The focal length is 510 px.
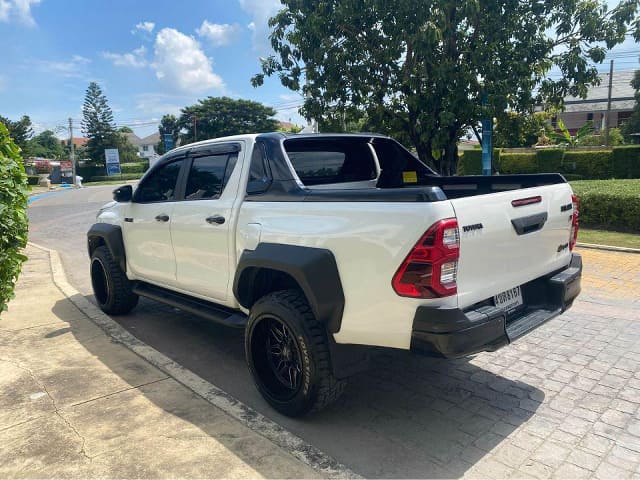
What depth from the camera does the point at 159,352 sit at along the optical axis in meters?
4.73

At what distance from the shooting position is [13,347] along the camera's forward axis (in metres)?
4.89

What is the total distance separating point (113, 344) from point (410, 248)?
3.46 meters

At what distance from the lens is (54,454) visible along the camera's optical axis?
3018 mm

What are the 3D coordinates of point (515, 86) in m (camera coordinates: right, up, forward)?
(3.17, 2.49, 8.25)

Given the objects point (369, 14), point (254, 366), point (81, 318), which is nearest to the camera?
point (254, 366)

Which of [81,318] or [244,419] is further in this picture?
[81,318]

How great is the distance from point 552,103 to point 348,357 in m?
8.10

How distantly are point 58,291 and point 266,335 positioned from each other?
15.7 ft

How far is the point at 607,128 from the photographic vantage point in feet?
117

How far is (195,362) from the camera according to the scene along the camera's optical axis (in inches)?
180

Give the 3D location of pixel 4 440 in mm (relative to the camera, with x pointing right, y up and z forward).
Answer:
(-1978, -1257, 3193)

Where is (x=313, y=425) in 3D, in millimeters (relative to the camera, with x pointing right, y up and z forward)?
(-43, -1233, 3385)

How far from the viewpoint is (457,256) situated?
2.77 meters

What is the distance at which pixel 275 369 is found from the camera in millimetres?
3678

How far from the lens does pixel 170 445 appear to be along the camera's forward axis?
309cm

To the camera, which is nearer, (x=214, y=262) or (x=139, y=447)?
(x=139, y=447)

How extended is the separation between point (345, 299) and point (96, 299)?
14.1ft

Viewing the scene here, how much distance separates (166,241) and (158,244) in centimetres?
19

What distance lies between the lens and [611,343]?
15.0 ft

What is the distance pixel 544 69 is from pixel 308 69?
410 cm

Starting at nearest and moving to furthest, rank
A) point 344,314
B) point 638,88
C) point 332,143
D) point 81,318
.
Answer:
point 344,314 < point 332,143 < point 81,318 < point 638,88
